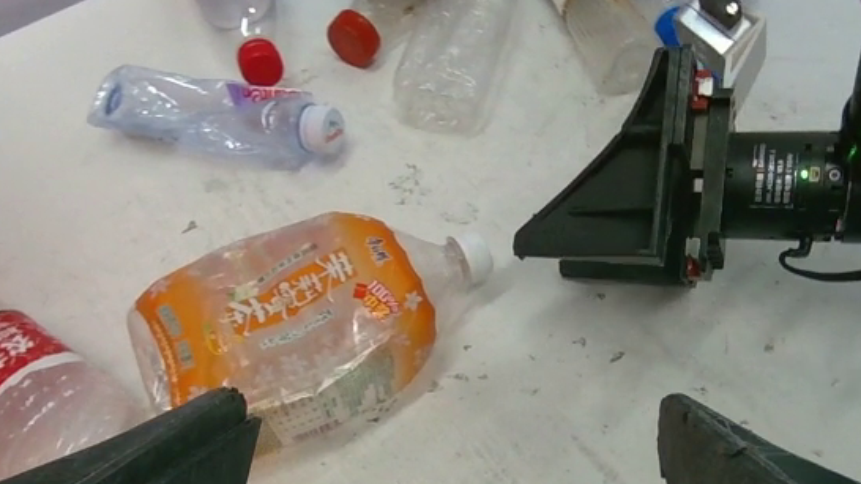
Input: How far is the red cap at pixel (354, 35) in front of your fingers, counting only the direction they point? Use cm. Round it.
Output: 42 cm
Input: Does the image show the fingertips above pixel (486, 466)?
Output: yes
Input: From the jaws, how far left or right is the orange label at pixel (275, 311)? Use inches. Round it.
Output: 4 in left
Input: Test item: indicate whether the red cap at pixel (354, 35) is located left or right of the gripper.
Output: left
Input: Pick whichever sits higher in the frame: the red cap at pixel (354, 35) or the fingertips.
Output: the red cap at pixel (354, 35)
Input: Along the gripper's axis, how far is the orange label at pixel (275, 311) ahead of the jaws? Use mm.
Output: 151 mm
